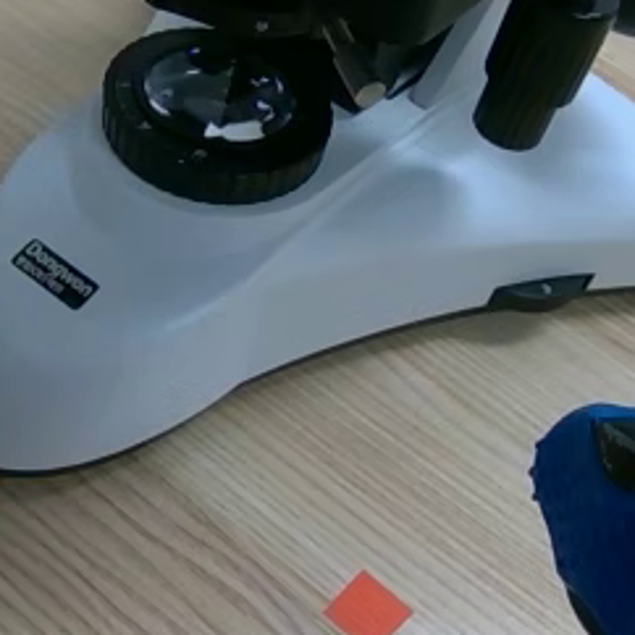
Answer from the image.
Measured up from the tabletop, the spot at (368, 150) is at 7.1 centimeters.
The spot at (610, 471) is 18.4 centimeters above the tabletop.
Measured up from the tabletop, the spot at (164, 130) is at 8.5 centimeters.
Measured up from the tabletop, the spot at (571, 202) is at 4.9 centimeters.
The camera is 26.4 centimeters above the tabletop.
